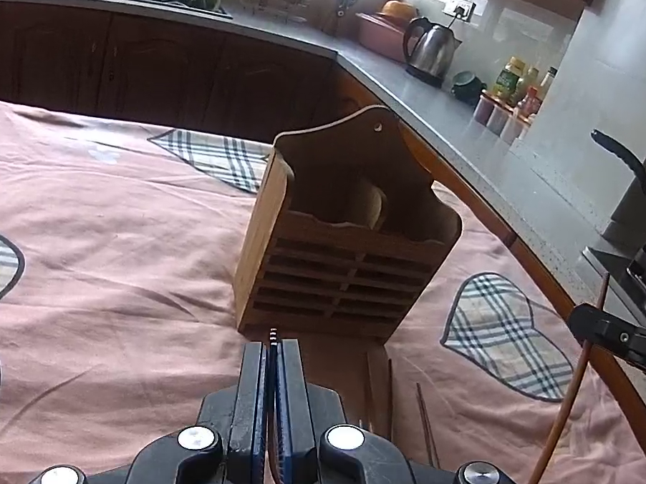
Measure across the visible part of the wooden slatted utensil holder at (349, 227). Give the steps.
True span: about 18.0 cm
Edges: (343, 334), (355, 113)
Span in the image = sqrt((355 - 343)^2 + (334 - 113)^2) = 221 px
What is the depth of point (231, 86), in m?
1.329
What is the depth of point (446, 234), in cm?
32.4
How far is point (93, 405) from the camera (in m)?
0.249
